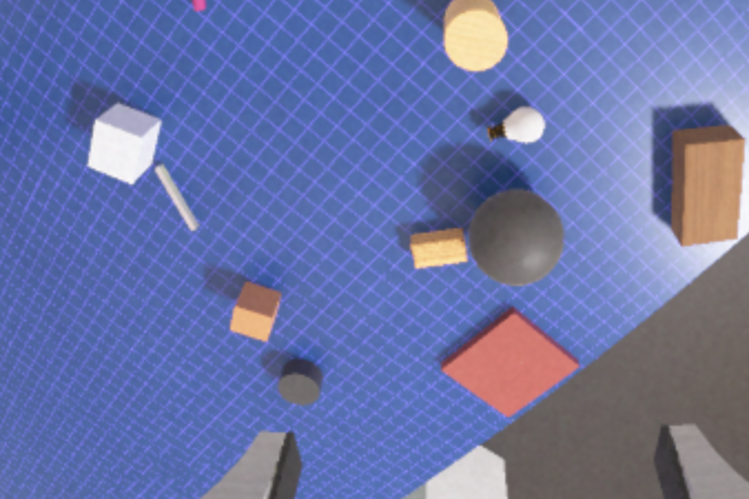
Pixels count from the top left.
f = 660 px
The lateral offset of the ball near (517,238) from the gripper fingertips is 3.1 cm to the right.
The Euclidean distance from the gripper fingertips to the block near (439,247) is 36.7 cm.
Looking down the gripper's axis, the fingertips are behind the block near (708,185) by 32.5 cm.
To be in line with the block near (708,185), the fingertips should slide 16.9 cm to the right.
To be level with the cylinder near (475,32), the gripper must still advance 28.7 cm.
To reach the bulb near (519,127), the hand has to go right.
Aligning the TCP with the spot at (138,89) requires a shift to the left.
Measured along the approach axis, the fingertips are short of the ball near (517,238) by 28.7 cm.
